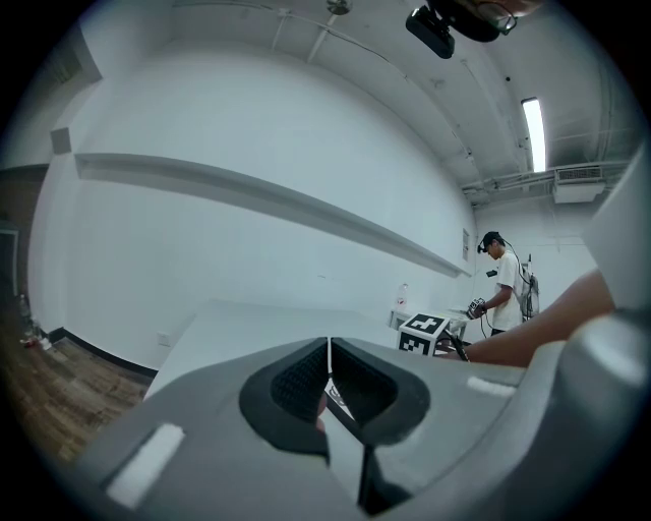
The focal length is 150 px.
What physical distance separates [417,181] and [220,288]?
6.633 ft

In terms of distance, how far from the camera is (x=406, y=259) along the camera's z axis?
1.515 metres

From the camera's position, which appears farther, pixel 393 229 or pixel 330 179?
pixel 393 229

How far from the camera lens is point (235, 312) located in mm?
658

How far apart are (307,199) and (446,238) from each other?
6.132 feet

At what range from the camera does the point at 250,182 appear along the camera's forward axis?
799 mm

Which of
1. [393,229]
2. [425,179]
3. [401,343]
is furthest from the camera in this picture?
[425,179]

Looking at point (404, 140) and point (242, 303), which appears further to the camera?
point (404, 140)

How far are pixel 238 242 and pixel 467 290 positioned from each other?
3.995 m

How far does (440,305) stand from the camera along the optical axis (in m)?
1.953

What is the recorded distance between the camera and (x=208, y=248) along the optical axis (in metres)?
0.761

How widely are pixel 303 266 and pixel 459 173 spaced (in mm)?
2894

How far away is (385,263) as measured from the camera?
1.369 metres

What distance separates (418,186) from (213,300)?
2053 mm

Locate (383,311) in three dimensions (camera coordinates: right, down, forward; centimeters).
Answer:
(54.7, 49.4, 138.7)

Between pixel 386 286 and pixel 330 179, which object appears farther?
pixel 386 286

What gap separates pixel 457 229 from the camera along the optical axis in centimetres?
193.8

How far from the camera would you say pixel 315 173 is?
91.0cm

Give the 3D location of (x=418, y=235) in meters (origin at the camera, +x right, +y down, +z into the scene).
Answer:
(0.920, -0.254, 1.403)

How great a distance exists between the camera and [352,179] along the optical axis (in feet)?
3.397

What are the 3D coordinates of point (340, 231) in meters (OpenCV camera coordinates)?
(0.100, -0.223, 1.153)

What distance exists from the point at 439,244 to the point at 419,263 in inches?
14.86

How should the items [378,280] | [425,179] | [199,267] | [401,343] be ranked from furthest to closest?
[425,179], [378,280], [199,267], [401,343]
